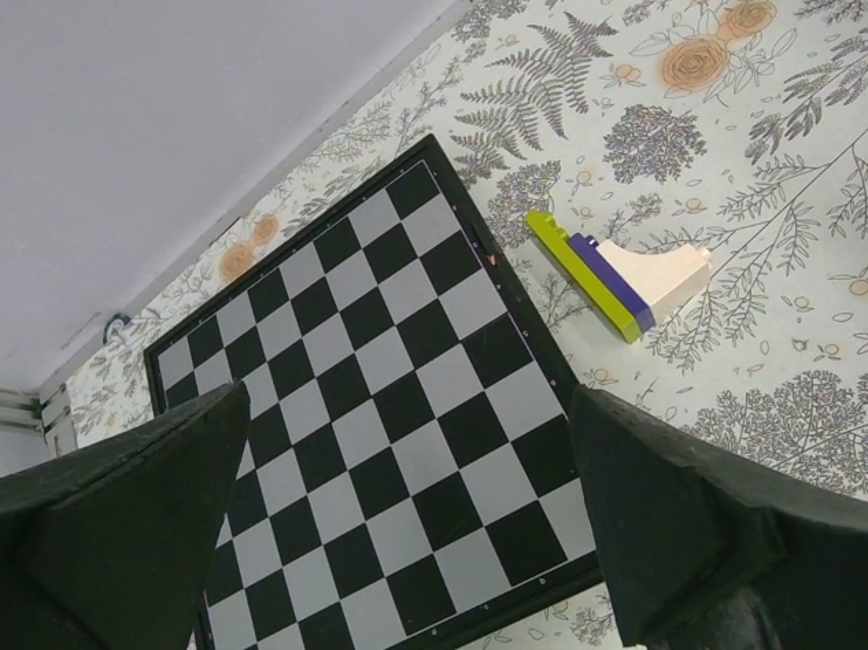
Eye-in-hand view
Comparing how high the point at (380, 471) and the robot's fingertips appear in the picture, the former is lower.
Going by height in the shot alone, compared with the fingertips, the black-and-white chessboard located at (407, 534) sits lower.
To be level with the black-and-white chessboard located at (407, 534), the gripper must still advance 0.051 m.
